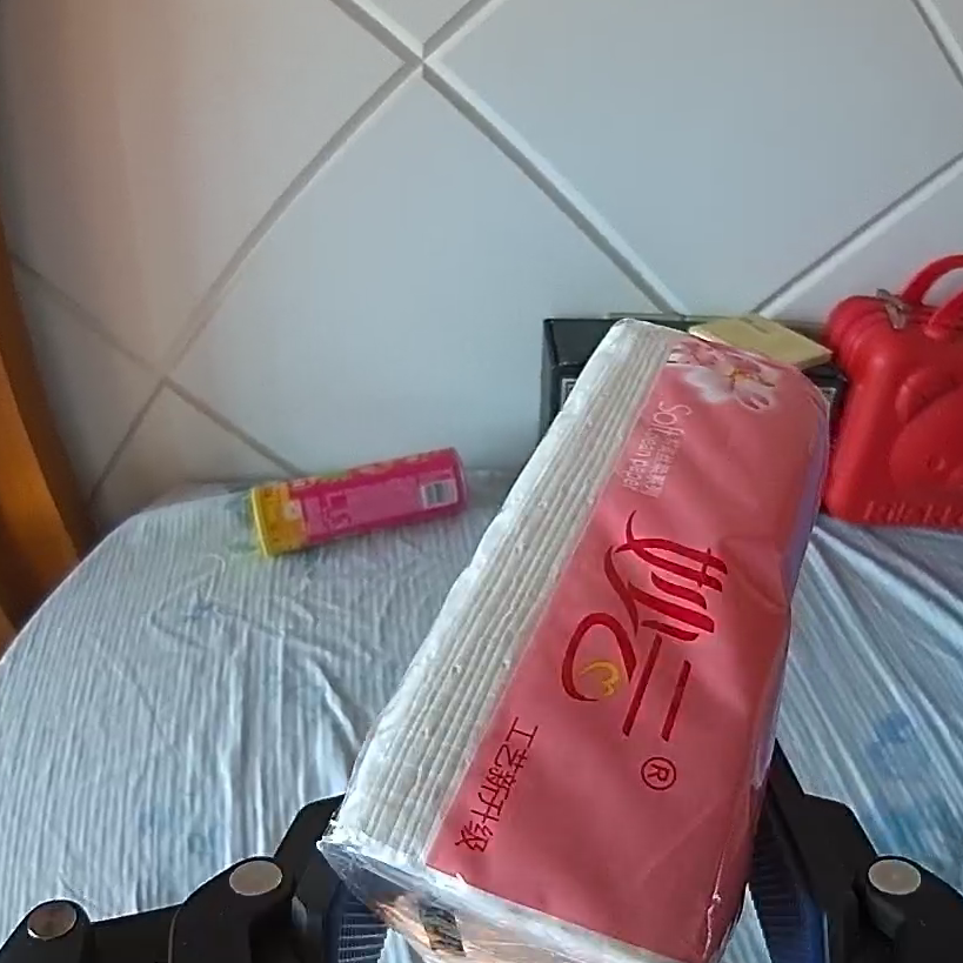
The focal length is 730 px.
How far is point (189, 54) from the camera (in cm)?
47.9
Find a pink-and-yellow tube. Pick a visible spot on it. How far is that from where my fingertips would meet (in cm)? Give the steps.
Where the fingertips would meet: pixel (578, 736), depth ≈ 13.1 cm
Pink-and-yellow tube: pixel (358, 503), depth ≈ 67.7 cm
Forward = object depth − fingertip depth = 67.7 − 13.1 = 54.6 cm
Right of the fingertips ≈ -21.3 cm
Down from the fingertips ≈ -7.7 cm
Total distance = √(forward² + right² + down²) = √(54.6² + (-21.3)² + (-7.7)²) = 59.1 cm
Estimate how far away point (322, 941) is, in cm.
6.8
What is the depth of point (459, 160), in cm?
60.1
